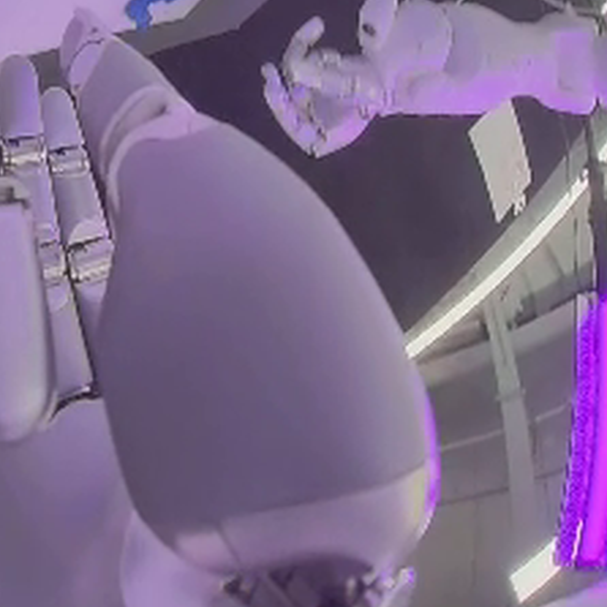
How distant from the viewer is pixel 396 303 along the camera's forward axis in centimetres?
126.4

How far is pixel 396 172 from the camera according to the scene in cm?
111.5

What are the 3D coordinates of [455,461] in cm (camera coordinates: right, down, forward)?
(113.1, 92.9, 266.8)

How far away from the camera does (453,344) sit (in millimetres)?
3004

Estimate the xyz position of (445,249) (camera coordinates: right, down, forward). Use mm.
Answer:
(476, -120, 1235)

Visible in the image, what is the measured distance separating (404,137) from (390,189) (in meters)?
0.130

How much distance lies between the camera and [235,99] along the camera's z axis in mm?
957

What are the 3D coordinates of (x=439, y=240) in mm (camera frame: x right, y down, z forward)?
(453, -141, 1221)

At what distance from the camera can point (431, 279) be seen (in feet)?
4.142

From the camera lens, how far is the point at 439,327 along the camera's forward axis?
245.6 cm

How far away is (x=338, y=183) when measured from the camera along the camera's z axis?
109.9 centimetres

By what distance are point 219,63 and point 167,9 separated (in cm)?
66.1

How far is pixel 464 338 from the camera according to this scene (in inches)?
116.86

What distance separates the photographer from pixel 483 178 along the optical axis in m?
1.181
